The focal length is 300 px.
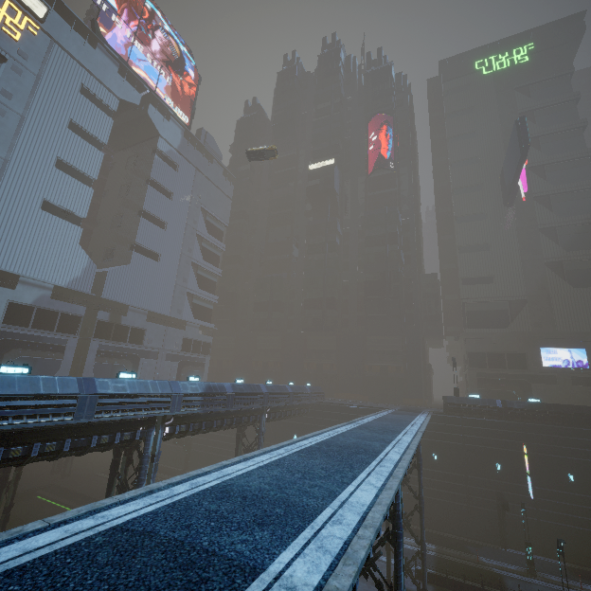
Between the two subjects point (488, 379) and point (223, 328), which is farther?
point (223, 328)

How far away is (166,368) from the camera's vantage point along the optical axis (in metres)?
51.4

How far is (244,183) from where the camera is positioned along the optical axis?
7703 cm

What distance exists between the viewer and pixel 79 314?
3929 cm

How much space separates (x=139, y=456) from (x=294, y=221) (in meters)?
60.1

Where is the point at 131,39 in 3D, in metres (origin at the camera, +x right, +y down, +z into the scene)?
(-26.44, -41.25, 48.65)

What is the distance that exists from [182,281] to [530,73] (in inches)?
3024

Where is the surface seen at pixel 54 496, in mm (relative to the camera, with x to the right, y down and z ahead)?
(-28675, 23938, 36149)

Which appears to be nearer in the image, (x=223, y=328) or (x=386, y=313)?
(x=386, y=313)

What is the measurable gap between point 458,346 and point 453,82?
59.4 metres

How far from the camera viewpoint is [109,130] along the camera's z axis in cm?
4461

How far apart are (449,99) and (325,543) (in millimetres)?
80243

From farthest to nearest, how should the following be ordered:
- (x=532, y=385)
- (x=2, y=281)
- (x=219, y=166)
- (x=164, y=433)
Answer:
(x=219, y=166) > (x=532, y=385) > (x=2, y=281) > (x=164, y=433)

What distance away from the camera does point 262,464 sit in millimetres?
9362

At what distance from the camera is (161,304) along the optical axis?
51.2 metres

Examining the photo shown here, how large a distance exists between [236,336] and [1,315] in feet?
136

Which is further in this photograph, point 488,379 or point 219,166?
point 219,166

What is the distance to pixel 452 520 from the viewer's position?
32.9 m

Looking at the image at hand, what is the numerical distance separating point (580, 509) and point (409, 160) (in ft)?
196

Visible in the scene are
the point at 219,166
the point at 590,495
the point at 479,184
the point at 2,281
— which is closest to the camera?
the point at 590,495

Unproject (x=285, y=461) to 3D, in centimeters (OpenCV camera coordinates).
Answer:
(-32, 540, 986)

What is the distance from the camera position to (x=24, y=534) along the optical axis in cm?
469

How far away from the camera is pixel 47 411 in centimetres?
1386
